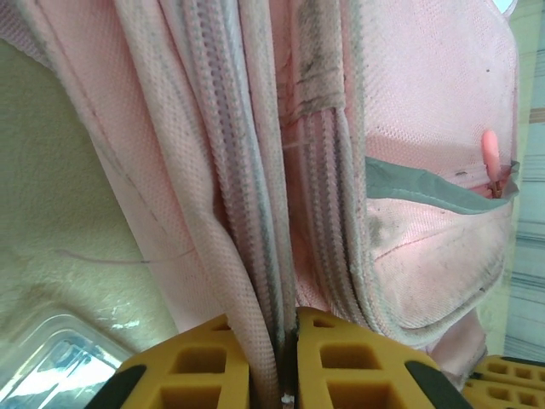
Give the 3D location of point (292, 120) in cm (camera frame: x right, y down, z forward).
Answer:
(0.6, -2.0, 8.2)

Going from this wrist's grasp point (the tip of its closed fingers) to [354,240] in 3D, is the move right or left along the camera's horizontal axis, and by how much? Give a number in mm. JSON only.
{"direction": "right", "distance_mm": 21}

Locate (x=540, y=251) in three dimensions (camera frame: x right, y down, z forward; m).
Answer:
(0.475, 0.086, 0.575)

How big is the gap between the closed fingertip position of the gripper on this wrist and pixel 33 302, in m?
0.08

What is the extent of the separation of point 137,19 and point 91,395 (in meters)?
0.13

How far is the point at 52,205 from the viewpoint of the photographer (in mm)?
114

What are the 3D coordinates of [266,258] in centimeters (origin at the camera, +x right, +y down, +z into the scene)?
(-0.1, 1.2, 7.1)

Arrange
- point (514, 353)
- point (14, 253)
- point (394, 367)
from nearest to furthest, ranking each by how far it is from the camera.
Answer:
point (394, 367) < point (14, 253) < point (514, 353)

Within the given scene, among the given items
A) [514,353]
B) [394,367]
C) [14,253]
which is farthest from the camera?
[514,353]

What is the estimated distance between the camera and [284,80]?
81 mm

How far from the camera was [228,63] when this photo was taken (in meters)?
0.06

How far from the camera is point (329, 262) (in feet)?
0.29

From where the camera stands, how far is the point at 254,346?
0.07 metres

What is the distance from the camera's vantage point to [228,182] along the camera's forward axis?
68 mm

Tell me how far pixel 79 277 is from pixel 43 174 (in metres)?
0.04

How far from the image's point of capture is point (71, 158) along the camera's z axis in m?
0.12

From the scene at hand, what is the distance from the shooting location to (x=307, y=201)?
86mm

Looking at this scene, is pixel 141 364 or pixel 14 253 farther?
pixel 14 253

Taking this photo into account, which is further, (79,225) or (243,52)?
(79,225)

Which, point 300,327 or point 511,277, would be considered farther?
point 511,277

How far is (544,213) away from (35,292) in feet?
2.39

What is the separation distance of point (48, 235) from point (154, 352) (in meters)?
0.07

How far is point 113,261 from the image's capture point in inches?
5.07

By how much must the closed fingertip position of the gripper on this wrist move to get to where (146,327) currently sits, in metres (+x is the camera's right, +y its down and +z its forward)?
(-0.053, 0.019, 0.046)

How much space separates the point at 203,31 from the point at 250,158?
0.03 meters

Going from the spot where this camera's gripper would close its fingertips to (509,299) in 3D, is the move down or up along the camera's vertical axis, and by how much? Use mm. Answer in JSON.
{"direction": "down", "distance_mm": 143}

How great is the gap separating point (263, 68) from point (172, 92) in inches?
0.75
